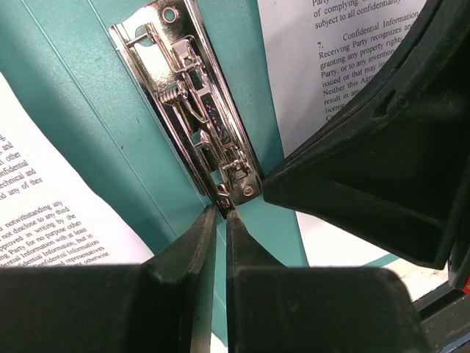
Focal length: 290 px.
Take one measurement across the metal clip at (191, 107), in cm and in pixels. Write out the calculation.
True size: about 3.3 cm
Edges: (162, 124), (227, 87)
Size in pixels = sqrt((227 - 162)^2 + (124 - 87)^2) = 75 px
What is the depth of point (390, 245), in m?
0.113
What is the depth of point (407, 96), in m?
0.072
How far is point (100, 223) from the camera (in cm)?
14.1
